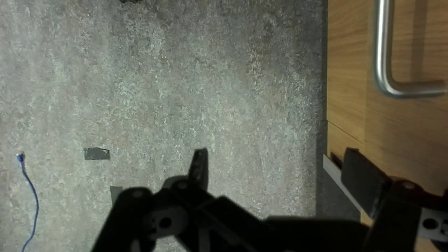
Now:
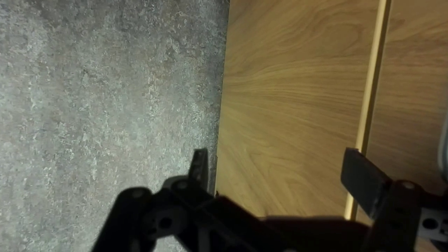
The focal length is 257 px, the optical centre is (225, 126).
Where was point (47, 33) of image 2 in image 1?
[163, 32]
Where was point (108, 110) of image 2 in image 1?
[219, 90]
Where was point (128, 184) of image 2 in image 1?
[242, 154]
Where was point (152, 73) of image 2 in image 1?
[253, 50]
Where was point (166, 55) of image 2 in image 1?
[264, 30]
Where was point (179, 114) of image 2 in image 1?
[282, 85]
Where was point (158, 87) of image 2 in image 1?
[260, 62]
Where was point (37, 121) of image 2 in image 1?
[165, 107]
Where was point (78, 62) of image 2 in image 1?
[190, 52]
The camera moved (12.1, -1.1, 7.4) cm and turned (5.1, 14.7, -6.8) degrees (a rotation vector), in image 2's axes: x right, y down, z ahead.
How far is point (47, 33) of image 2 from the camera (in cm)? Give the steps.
Same point in image 1: (163, 32)
Lens distortion: small
With the camera's turn undone = (163, 32) rotated by (-5.1, -14.7, 6.8) degrees = (102, 39)
Shift in x = 102 - 47 = 55 px
Pixels from centre = 102 - 225 = -123 px
Depth = (focal length × move right - pixels from centre × move ahead) / shift = (257 × 12.1 - (-123) × 7.4) / 55 = (3109.7 - (-910.2)) / 55 = 4019.9 / 55 = 73.1 cm
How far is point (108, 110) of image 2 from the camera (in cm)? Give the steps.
Same point in image 1: (219, 90)
Lens distortion: small
With the camera's turn undone = (219, 90) rotated by (-5.1, -14.7, 6.8) degrees = (155, 108)
Shift in x = 155 - 108 = 47 px
Pixels from centre = 155 - 225 = -70 px
Depth = (focal length × move right - pixels from centre × move ahead) / shift = (257 × 12.1 - (-70) × 7.4) / 47 = (3109.7 - (-518)) / 47 = 3627.7 / 47 = 77.2 cm
